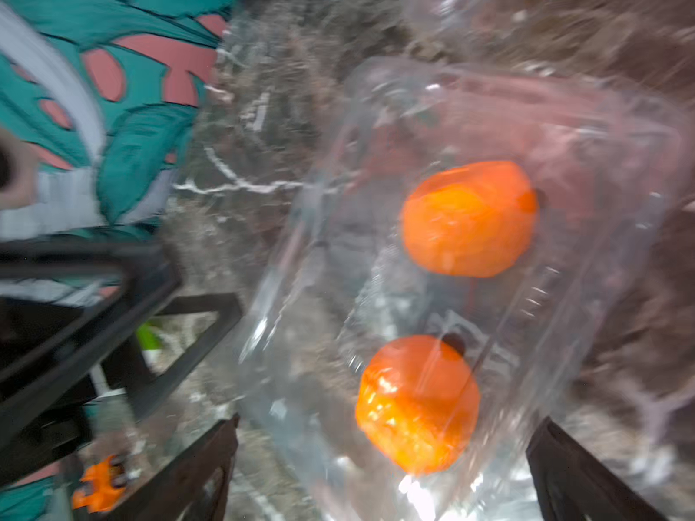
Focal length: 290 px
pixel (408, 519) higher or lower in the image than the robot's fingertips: lower
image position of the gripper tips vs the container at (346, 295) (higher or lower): lower
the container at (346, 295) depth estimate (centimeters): 20.7
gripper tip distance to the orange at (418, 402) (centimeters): 3.6
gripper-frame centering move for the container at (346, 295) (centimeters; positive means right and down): (-2.6, 2.1)
